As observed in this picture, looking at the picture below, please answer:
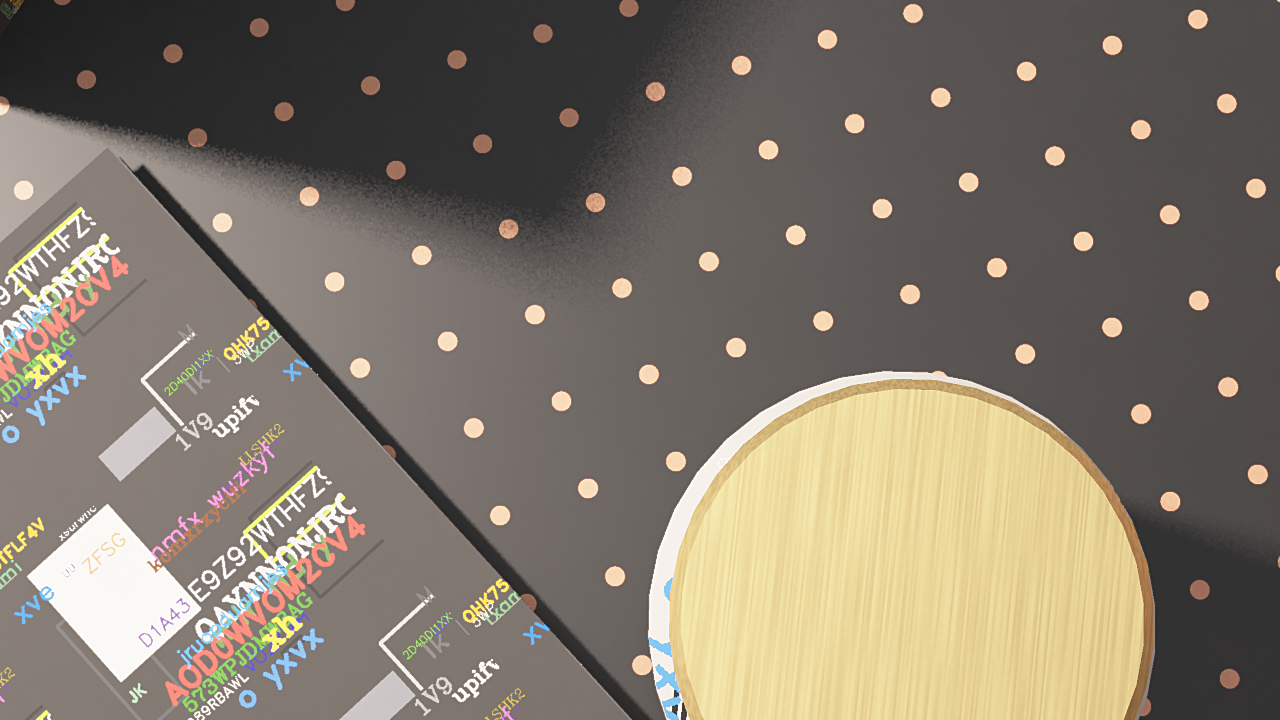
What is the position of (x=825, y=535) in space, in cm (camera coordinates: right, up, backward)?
(3.1, -2.9, -45.6)

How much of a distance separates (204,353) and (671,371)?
3.90 inches

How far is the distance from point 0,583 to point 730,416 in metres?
0.157

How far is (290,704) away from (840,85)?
0.177 m

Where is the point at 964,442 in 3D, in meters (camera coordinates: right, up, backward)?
(0.055, -0.014, -0.458)

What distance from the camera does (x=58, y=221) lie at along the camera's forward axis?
1.895ft

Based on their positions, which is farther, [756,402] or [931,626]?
[756,402]

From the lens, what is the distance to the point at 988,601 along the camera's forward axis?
45.4 centimetres

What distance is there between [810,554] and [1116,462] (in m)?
0.145

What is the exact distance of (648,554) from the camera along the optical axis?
578 millimetres

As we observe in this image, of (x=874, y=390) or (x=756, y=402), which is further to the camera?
(x=756, y=402)

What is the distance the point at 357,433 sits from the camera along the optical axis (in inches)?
22.49

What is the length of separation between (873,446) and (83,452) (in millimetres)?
193

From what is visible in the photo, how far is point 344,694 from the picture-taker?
0.564 m

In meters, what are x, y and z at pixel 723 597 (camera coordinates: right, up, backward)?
(0.014, -0.040, -0.455)

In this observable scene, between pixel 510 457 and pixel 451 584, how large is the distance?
32 mm

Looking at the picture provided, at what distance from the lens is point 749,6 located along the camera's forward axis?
0.594 metres

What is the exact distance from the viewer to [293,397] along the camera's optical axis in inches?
22.53

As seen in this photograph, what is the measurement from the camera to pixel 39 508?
570 millimetres

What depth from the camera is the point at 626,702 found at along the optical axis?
57.4 centimetres
